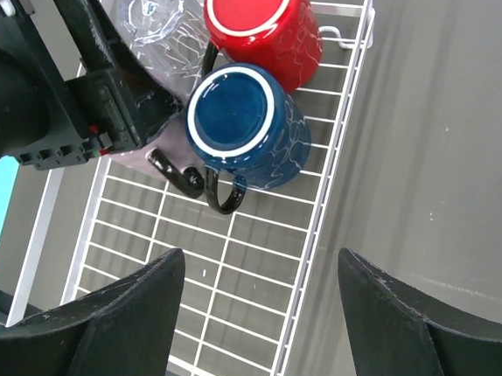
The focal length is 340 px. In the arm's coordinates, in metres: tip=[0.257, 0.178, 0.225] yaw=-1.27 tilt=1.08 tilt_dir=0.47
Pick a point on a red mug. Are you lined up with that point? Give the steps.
Red mug: pixel (261, 27)
Where the gripper would land if lowered straight down: (326, 265)
Error right in the image ~ -0.025 m
Error up in the image ~ 0.173 m
Image right, in the arm's axes = (cos(yaw), sin(yaw)) = (cos(-1.27), sin(-1.27)) = (0.296, -0.955)
Image up, in the arm's axes = (-sin(yaw), cos(yaw)) = (0.955, 0.296)
Move = error right * image right + error up * image up = -0.025 * (0.296, -0.955) + 0.173 * (0.955, 0.296) = (0.158, 0.075) m
Target = tip + move = (0.257, 0.178) + (0.158, 0.075) = (0.415, 0.253) m
Length of the move = sqrt(0.158**2 + 0.075**2) = 0.175 m
Lined up (within 0.02 m)? 0.175 >= 0.02, so no
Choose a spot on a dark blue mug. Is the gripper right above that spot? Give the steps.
Dark blue mug: pixel (244, 128)
Where the gripper would land if lowered straight down: (326, 265)
Error right in the image ~ -0.039 m
Error up in the image ~ 0.097 m
Image right, in the arm's axes = (cos(yaw), sin(yaw)) = (cos(-1.27), sin(-1.27)) = (0.296, -0.955)
Image up, in the arm's axes = (-sin(yaw), cos(yaw)) = (0.955, 0.296)
Move = error right * image right + error up * image up = -0.039 * (0.296, -0.955) + 0.097 * (0.955, 0.296) = (0.081, 0.066) m
Target = tip + move = (0.257, 0.178) + (0.081, 0.066) = (0.338, 0.244) m
Length of the move = sqrt(0.081**2 + 0.066**2) = 0.104 m
Lined up (within 0.02 m)? 0.104 >= 0.02, so no
